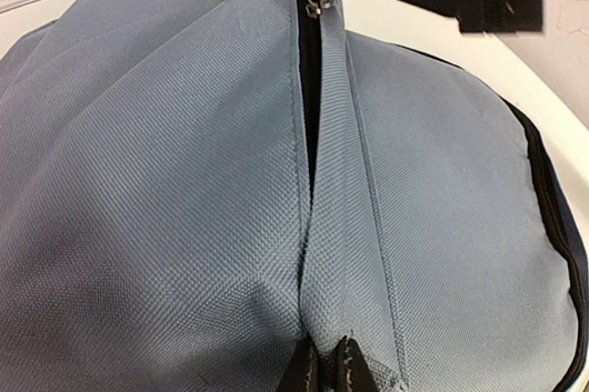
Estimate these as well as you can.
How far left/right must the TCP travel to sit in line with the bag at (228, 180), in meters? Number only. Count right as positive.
-0.029

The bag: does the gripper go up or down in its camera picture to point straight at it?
up

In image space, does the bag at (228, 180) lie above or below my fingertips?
Above.

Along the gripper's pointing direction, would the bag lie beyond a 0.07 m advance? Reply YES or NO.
NO.

